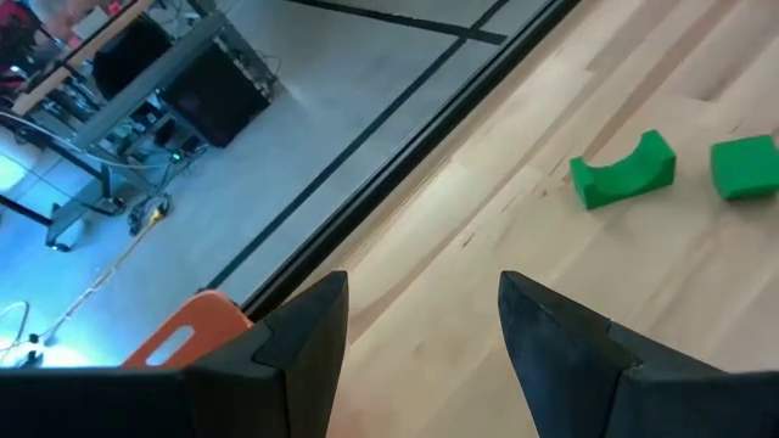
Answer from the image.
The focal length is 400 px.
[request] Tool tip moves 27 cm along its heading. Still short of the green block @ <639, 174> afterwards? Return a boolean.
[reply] false
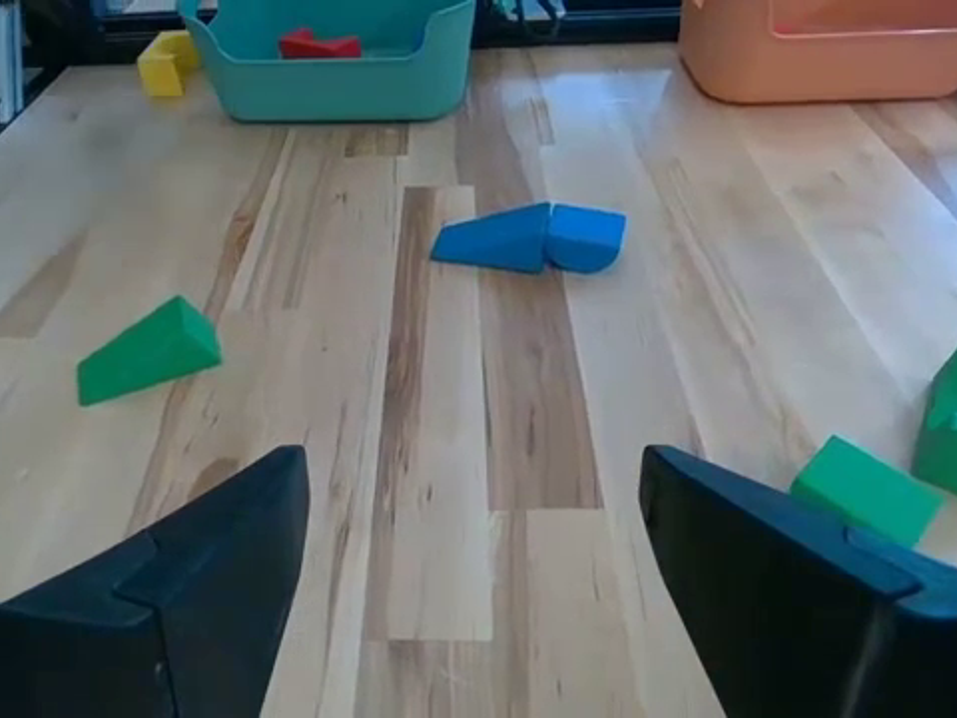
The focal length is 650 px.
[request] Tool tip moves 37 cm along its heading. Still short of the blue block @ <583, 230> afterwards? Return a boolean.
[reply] false
